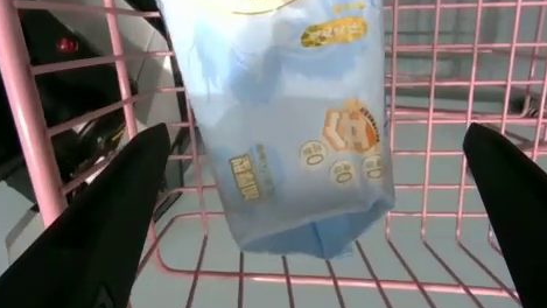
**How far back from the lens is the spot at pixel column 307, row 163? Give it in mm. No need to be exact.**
136 millimetres

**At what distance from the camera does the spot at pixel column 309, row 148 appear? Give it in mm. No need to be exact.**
135 millimetres

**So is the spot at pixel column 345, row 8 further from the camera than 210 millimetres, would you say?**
No

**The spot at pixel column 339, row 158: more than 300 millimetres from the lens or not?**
No

